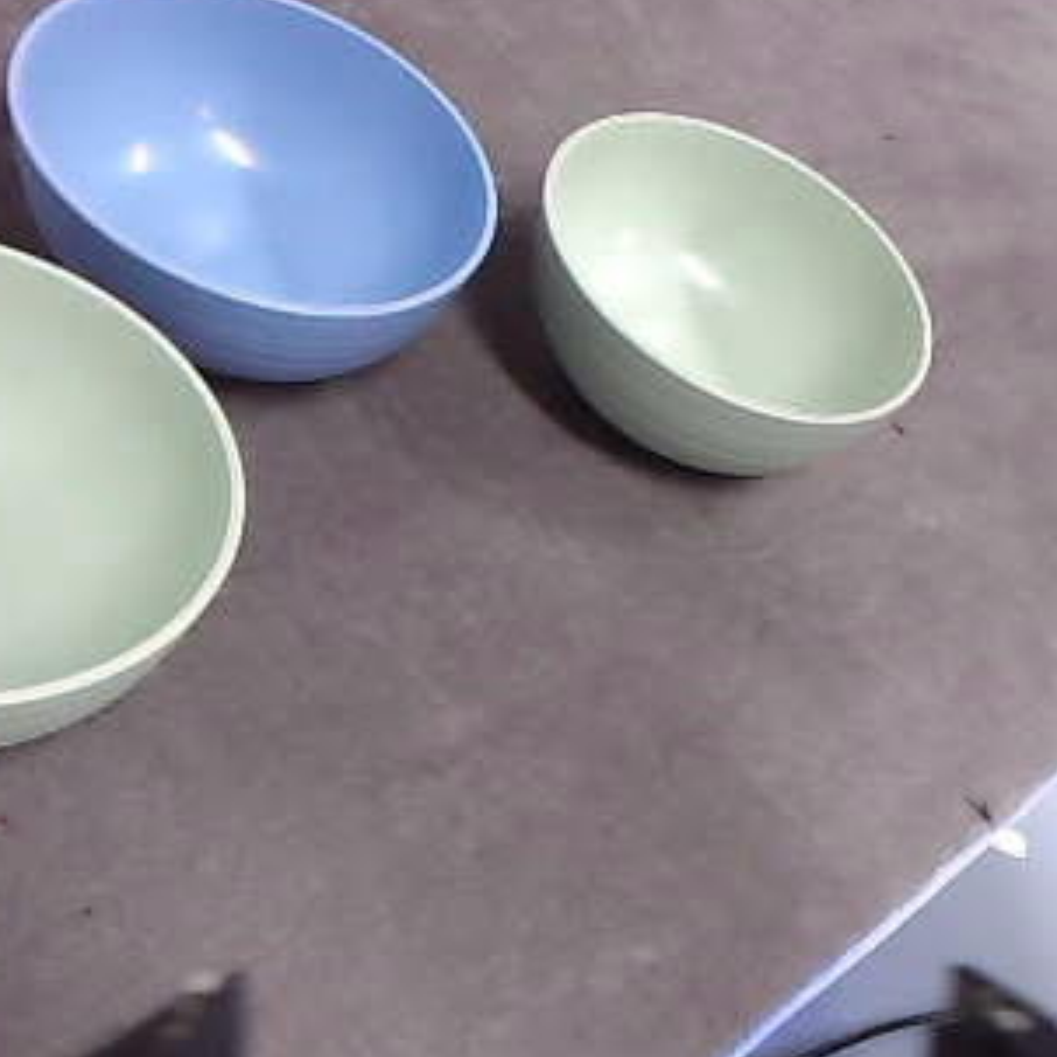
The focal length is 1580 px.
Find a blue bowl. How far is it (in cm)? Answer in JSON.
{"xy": [250, 173], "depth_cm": 50.8}
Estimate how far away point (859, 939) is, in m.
0.440
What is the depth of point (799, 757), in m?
0.471
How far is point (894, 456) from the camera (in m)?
0.577
